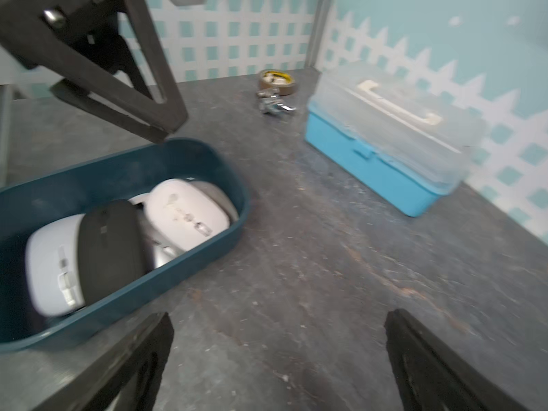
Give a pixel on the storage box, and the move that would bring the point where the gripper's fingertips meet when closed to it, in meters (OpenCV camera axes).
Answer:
[167, 281], offset (-0.110, 0.023, 0.141)

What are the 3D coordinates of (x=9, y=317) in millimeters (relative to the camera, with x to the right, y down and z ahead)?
(-227, 90, 205)

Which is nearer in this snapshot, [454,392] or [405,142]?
[454,392]

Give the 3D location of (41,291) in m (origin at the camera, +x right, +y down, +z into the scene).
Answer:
(-0.216, 0.074, 0.220)

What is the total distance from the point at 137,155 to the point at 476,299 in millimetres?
485

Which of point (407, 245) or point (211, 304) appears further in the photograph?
point (407, 245)

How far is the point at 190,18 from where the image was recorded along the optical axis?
51.9 centimetres

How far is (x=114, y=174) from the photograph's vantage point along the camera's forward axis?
0.295 m

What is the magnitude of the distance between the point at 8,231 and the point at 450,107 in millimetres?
594

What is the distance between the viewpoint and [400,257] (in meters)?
0.330

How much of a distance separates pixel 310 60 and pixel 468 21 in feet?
1.364

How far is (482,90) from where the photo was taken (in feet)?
1.406

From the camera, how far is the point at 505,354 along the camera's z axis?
27.0 cm

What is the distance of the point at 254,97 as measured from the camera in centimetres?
54.6

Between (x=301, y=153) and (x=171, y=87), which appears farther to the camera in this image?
(x=301, y=153)

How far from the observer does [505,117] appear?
415 millimetres

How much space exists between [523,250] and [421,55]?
1.336ft

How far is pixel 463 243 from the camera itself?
36.6 centimetres
